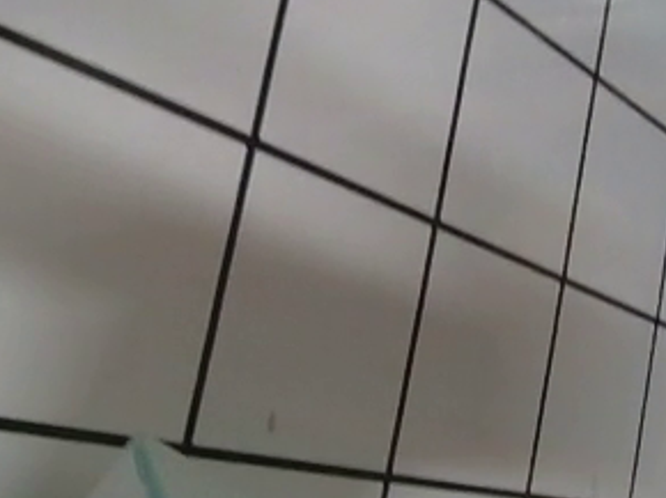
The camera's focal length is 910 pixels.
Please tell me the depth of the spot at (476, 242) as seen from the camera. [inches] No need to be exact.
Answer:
15 in
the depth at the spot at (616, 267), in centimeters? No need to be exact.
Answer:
47 cm
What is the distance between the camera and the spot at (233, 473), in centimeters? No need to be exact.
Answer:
29 cm
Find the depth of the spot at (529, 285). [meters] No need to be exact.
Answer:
0.42 m
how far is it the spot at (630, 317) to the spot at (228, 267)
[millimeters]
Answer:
272 mm
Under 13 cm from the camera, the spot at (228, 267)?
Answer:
no
